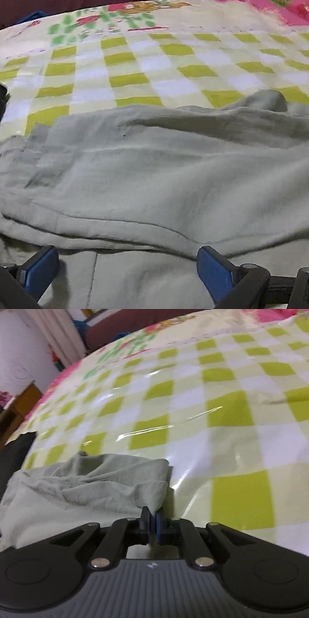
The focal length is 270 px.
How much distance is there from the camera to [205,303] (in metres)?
0.13

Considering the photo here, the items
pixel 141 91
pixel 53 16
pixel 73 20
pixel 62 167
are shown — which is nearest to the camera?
pixel 62 167

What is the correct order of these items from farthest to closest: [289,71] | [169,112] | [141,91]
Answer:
[289,71] → [141,91] → [169,112]

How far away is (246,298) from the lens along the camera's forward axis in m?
0.07

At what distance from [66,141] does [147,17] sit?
69.5 cm

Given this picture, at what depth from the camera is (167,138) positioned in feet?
0.71

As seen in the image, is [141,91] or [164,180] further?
[141,91]

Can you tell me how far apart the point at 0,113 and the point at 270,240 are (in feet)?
1.11

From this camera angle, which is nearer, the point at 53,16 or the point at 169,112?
the point at 169,112

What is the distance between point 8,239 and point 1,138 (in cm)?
16.7

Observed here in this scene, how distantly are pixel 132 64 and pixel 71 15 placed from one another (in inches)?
30.18

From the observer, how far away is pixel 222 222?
6.50 inches

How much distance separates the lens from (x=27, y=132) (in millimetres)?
286

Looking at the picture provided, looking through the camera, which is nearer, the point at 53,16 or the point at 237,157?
the point at 237,157

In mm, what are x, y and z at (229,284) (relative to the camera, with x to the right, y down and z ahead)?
(31, 51, 98)

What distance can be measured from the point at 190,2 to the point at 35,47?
73.6cm

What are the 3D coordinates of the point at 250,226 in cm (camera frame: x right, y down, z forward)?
(6.1, 4.3, 16.2)

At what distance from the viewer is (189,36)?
601 mm

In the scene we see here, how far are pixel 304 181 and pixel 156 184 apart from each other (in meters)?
0.11

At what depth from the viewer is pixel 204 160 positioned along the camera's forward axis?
202mm

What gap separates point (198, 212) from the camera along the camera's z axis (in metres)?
0.17

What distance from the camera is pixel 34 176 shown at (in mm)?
192

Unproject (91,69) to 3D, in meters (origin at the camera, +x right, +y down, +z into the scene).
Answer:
(-0.106, -0.150, 0.453)
